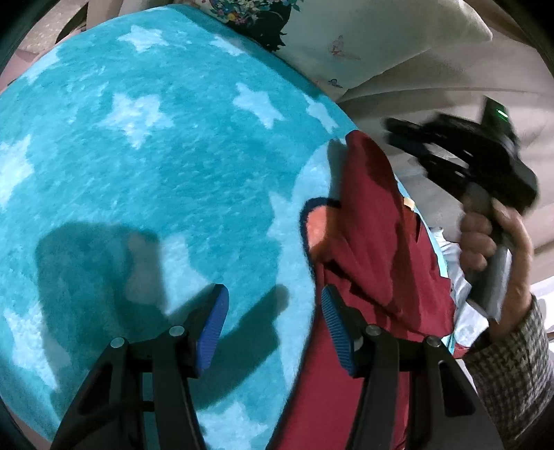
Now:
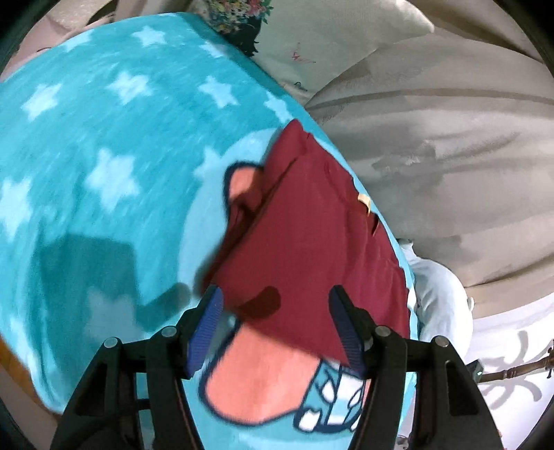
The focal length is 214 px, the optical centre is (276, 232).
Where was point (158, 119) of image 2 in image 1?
[197, 165]
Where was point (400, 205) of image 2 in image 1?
[435, 197]
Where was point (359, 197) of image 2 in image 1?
[405, 203]
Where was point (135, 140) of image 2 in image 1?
[176, 206]
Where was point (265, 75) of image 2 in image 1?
[294, 73]
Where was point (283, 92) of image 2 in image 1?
[318, 92]
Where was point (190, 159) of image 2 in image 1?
[258, 218]
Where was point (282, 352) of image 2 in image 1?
hidden
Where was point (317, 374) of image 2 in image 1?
hidden
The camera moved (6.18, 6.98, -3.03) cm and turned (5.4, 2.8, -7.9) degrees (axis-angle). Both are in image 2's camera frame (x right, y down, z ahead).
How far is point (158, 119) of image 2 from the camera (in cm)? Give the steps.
Match in image 1: (197, 165)
Lens distortion: too large to triangulate
Estimated depth ≈ 16.4 cm
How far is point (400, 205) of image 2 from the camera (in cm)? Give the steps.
Match in image 1: (435, 197)
Lens distortion: too large to triangulate
Estimated depth ≈ 43.6 cm
